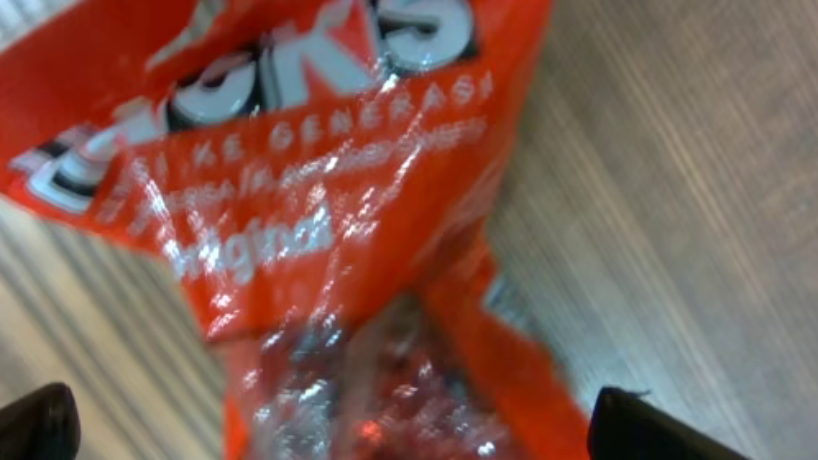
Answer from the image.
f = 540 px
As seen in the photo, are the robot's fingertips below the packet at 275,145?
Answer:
yes
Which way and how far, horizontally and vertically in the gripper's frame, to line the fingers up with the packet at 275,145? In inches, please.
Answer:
left 0.4; up 1.8
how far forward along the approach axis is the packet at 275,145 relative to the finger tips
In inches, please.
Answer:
0.5
